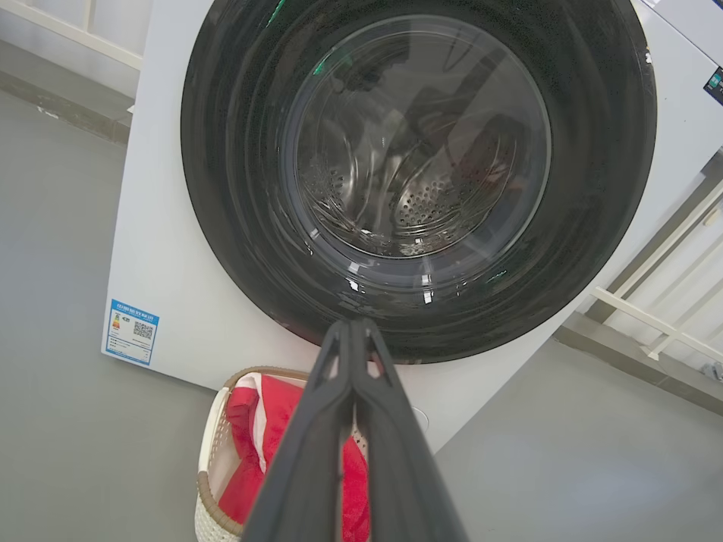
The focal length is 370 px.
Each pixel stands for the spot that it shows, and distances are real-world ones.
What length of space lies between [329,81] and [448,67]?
11.9 cm

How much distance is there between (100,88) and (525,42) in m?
1.158

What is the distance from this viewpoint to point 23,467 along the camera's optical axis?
38.0 centimetres

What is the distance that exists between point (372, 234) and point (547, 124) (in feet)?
0.732

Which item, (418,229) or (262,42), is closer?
(262,42)

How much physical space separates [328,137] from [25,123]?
91.8cm

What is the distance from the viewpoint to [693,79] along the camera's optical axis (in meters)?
0.349

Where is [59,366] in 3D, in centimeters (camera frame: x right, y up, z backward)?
(-39.6, -12.6, -48.0)

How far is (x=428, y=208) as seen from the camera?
0.448 m

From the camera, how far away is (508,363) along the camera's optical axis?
0.527 metres

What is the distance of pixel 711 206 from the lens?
100.1cm

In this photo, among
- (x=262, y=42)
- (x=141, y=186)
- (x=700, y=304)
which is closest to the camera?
(x=262, y=42)

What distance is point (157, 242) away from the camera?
1.432ft

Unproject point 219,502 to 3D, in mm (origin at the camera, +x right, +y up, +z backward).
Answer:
(-158, -259, -415)

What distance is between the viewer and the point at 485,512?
61.6 centimetres

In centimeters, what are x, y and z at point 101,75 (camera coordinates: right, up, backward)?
(-72.8, 54.8, -99.9)

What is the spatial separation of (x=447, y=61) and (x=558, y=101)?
0.372 ft

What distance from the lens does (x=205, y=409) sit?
0.536m

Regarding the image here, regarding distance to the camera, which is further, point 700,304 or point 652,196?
point 700,304

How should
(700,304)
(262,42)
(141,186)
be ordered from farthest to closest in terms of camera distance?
1. (700,304)
2. (141,186)
3. (262,42)

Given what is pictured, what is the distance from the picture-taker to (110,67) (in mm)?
987

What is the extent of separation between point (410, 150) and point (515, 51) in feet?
0.448
